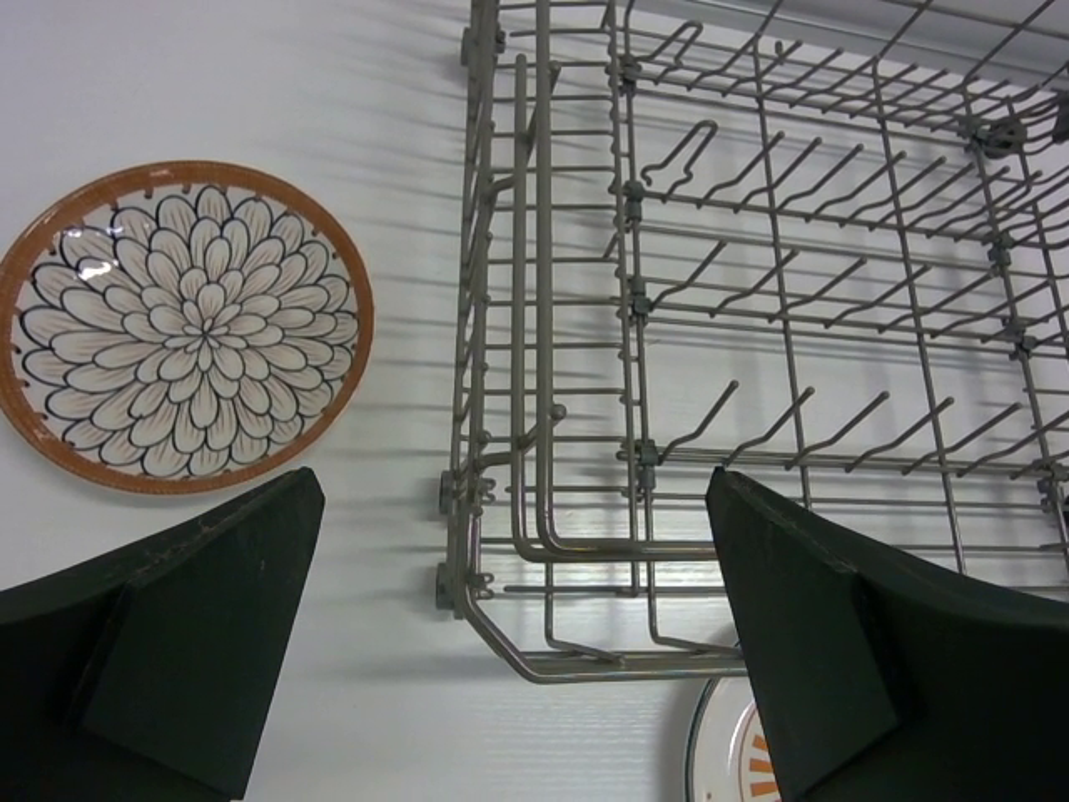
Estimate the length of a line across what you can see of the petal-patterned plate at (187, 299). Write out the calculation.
True span: about 20.4 cm
Edges: (186, 162), (186, 492)
Apparent span = 492 - 162 = 330 px
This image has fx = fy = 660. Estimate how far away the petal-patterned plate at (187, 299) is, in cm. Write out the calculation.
Distance = focal length * true span / apparent span = 660 * 20.4 / 330 = 40.8 cm
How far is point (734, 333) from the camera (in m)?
0.47
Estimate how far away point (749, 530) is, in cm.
12.0
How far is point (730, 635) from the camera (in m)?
0.41
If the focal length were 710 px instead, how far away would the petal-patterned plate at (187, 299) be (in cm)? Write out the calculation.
Distance = focal length * true span / apparent span = 710 * 20.4 / 330 = 43.9 cm
